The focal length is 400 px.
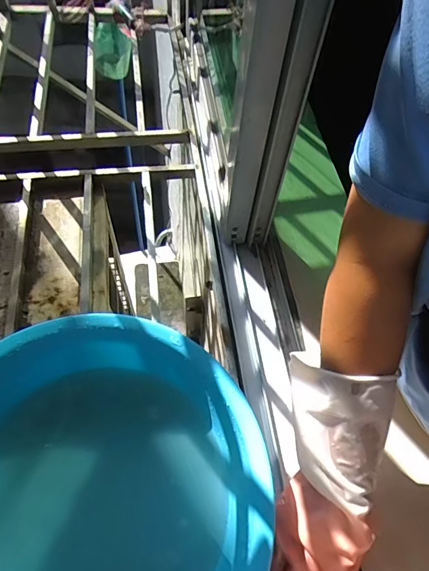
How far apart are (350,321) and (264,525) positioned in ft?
0.601

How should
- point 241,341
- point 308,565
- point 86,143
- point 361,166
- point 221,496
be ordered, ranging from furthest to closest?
point 86,143 > point 241,341 > point 221,496 > point 308,565 > point 361,166

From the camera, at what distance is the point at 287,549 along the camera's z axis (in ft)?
1.184

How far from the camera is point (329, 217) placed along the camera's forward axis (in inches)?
24.49

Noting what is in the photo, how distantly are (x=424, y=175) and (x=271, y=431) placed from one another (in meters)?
0.340

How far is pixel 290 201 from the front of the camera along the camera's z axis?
63.1 cm

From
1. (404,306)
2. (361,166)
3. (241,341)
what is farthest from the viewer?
(241,341)

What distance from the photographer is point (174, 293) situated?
2006mm

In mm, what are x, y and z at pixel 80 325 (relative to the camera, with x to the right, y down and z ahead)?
(-139, 42, 415)

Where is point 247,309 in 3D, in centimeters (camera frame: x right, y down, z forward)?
(4.7, 3.3, 55.4)

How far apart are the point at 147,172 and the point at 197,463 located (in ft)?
1.512

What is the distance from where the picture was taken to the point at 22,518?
15.97 inches

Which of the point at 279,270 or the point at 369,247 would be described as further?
the point at 279,270

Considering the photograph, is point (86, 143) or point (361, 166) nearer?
point (361, 166)

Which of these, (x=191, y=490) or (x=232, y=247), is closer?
(x=191, y=490)

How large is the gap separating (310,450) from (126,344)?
0.214 m

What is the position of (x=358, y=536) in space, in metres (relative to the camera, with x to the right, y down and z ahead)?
(0.128, 0.221, 0.356)

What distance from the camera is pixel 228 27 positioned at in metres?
0.923

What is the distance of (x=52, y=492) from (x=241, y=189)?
0.408 m

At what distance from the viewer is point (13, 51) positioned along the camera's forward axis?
94.6 cm

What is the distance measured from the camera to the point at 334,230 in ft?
2.013

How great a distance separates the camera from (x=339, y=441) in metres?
0.353

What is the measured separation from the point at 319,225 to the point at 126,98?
0.919 meters
